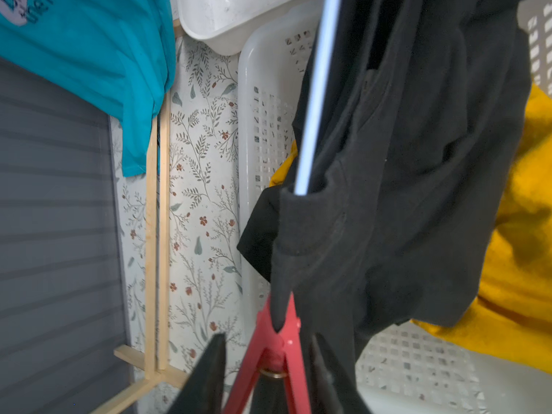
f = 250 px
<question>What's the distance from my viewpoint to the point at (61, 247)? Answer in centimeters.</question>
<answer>45.7</answer>
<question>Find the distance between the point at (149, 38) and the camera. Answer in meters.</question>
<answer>0.325</answer>
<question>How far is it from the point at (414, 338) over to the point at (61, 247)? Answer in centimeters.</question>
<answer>59.5</answer>
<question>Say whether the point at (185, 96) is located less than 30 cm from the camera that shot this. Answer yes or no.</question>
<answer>no</answer>
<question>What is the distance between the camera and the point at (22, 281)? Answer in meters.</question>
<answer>0.400</answer>
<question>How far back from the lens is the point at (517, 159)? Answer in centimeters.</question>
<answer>17.7</answer>
